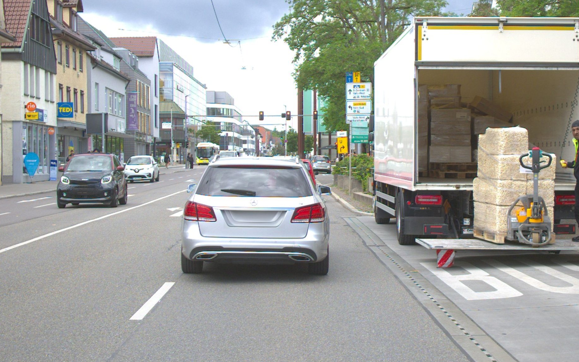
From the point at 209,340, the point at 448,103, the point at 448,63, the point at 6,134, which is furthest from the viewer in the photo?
the point at 6,134

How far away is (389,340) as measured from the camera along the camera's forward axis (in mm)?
8915

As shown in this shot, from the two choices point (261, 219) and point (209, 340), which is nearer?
point (209, 340)

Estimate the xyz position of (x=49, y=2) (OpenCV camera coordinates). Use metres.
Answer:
(-13.16, -9.75, 59.27)

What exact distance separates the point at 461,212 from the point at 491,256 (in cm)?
117

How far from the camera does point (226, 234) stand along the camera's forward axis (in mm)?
12277

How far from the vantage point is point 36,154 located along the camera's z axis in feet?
186

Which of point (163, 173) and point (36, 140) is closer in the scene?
point (36, 140)

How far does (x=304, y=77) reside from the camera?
2556 inches

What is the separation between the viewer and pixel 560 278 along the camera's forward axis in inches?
506

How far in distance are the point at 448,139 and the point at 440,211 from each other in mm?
4851

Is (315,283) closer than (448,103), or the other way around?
(315,283)

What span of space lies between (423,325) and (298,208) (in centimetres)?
294

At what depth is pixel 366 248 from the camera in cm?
1805

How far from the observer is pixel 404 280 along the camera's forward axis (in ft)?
44.2

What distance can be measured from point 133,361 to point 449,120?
44.2 feet

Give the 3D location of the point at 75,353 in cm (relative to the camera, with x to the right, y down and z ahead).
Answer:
(-165, 133, 834)

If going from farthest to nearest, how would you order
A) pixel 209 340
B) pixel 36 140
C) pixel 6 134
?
1. pixel 36 140
2. pixel 6 134
3. pixel 209 340

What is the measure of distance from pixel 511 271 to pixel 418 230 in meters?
4.09

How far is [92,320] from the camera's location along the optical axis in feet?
32.2

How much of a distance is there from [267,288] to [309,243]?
70 cm

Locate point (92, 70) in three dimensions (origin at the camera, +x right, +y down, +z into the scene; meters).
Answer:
(-13.23, -7.39, 72.46)

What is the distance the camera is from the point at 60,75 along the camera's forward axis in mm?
62250
